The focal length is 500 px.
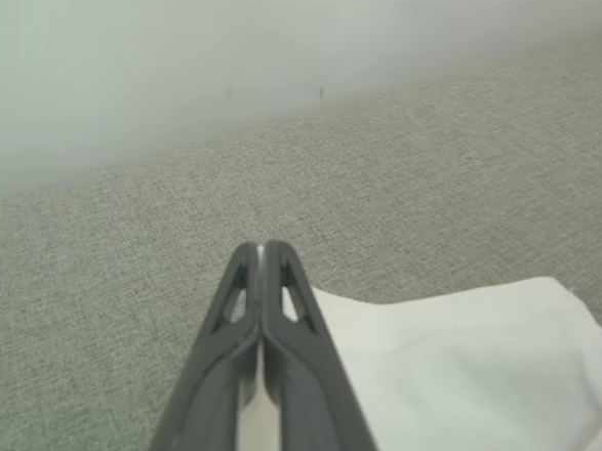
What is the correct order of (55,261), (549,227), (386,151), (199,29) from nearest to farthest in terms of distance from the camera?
(55,261)
(549,227)
(386,151)
(199,29)

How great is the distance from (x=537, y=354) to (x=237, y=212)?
0.365 feet

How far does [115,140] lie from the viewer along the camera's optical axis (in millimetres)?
359

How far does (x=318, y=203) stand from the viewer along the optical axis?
0.640 ft

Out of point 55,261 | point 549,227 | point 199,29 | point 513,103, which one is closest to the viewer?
point 55,261

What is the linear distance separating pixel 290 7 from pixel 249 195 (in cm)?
23.0

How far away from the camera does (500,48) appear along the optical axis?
51.8 cm

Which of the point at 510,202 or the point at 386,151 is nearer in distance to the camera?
the point at 510,202

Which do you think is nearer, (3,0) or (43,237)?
(43,237)

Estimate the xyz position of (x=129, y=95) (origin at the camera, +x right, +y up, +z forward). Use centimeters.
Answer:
(-12.3, 9.3, 34.7)

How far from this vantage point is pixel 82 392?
127mm

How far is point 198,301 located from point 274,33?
283mm

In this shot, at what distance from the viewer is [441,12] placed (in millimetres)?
453

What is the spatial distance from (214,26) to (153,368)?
28.5 cm

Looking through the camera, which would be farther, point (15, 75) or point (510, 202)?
point (15, 75)

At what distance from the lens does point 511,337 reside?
15.2 cm

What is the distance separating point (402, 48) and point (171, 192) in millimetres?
321

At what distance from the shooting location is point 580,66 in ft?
1.009

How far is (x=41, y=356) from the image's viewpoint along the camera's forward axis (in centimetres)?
13.5

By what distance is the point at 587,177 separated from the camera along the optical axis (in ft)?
0.700

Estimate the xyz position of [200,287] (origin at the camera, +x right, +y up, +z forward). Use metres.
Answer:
(-0.033, -0.020, 0.157)

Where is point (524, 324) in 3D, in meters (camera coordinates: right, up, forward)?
(0.068, -0.030, 0.155)

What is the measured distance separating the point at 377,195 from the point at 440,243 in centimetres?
3.4
